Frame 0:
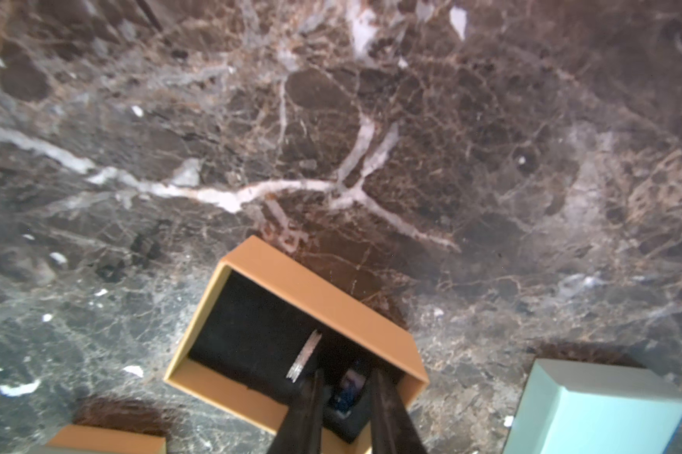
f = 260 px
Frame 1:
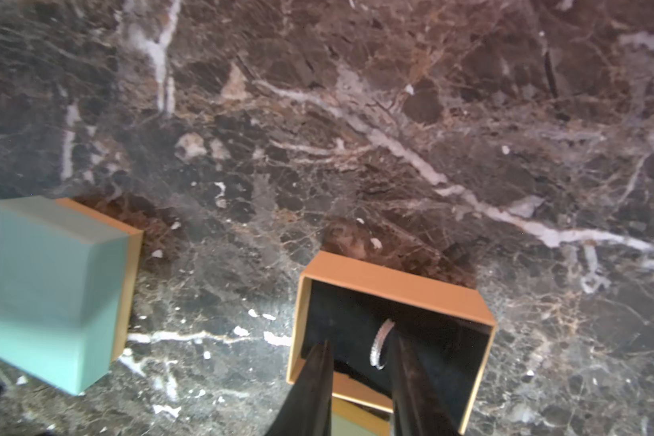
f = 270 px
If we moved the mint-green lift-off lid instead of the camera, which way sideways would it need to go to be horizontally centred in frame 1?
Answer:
right
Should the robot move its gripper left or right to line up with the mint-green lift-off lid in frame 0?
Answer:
right
